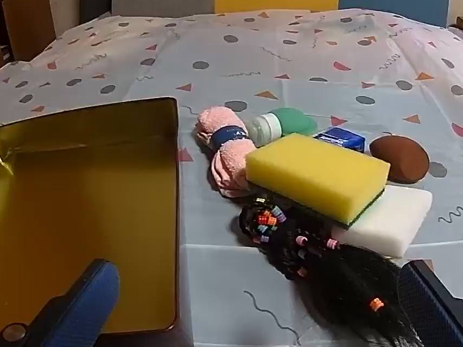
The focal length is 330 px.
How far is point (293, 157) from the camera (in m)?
0.271
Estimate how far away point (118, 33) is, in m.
0.727
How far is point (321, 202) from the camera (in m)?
0.236
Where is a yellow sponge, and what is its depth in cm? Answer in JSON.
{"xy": [334, 179], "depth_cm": 24.0}
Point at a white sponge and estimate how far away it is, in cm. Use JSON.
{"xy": [388, 226], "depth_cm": 22.7}
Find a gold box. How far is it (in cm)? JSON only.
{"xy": [47, 194], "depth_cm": 31.6}
